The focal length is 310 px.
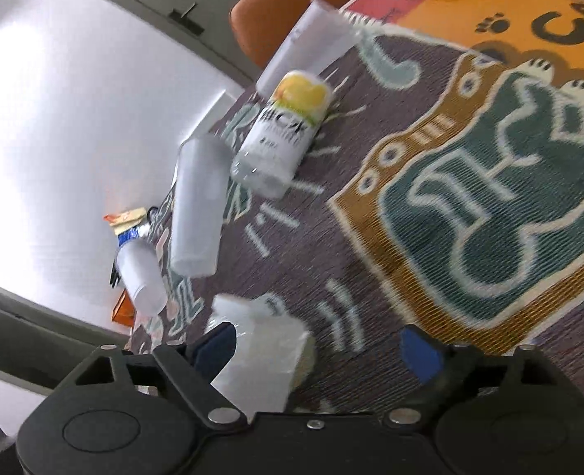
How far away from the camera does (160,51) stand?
138.2cm

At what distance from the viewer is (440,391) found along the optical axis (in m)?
0.060

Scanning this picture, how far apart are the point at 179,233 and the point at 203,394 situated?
304 millimetres

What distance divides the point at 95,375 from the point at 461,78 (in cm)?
27.4

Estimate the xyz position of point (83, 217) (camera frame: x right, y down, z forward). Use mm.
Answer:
(-1540, -171, 1883)

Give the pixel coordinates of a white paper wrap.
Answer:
(262, 353)

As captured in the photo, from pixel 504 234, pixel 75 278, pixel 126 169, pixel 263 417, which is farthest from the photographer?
pixel 75 278

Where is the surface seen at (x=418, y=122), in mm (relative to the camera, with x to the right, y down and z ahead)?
(99, -93, 218)

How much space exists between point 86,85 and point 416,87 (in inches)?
74.88

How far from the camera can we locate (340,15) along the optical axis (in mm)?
299

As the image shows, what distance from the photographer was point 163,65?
1.443 m

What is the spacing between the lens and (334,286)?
0.716 feet

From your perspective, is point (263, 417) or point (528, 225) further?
point (528, 225)

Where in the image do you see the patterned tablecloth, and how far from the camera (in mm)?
(492, 196), 152 mm

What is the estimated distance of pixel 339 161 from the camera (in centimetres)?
27.1

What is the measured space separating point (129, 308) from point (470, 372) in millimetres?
2807

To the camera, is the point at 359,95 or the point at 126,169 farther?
the point at 126,169

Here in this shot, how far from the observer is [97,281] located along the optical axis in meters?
2.275

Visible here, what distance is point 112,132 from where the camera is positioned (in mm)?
1601
